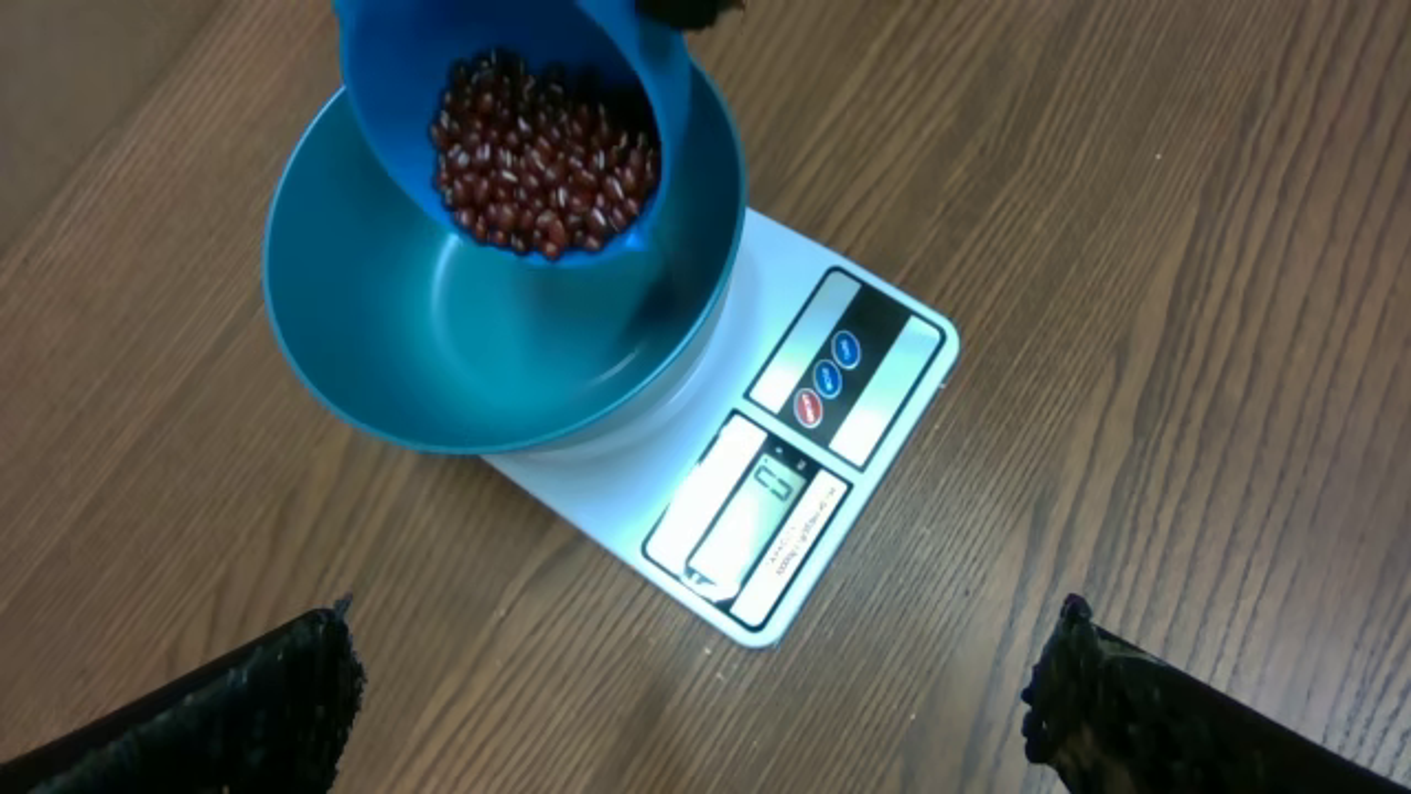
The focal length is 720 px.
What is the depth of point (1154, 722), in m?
0.073
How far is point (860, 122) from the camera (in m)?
0.338
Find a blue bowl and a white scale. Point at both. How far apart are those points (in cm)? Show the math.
Blue bowl: pixel (468, 351), depth ≈ 29.2 cm
White scale: pixel (717, 484), depth ≈ 27.9 cm
Gap in the image plane ≈ 11.4 cm
Depth gap = 29.2 - 27.9 = 1.3 cm
Total distance = sqrt(gap in the image plane^2 + depth gap^2) = sqrt(11.4^2 + 1.3^2) = 11.5 cm
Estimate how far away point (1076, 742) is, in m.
0.088
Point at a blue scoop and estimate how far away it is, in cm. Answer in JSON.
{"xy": [404, 36], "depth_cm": 18.9}
